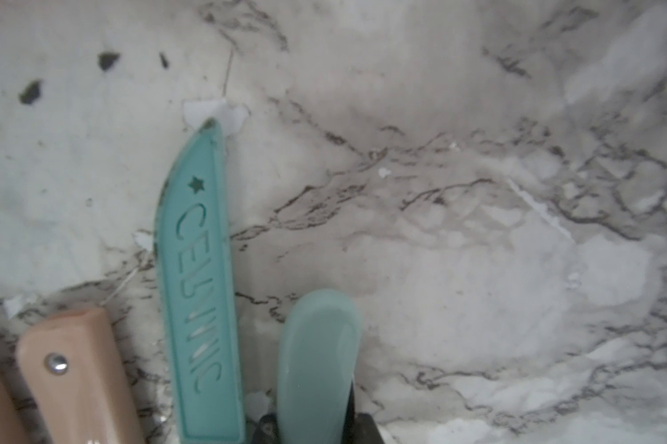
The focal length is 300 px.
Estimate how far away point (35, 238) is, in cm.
7.8
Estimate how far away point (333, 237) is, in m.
0.089
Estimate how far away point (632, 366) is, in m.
0.114
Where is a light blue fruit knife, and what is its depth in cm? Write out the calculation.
Position in the image: (191, 223)
Opposite edges: (165, 328), (236, 323)
Size in pixels = √((236 − 165)² + (328 − 323)²) = 71 px
True size ≈ 1.8 cm
Distance from the camera = focal length × true size / size in pixels = 300 × 1.8 / 71 = 7.6 cm
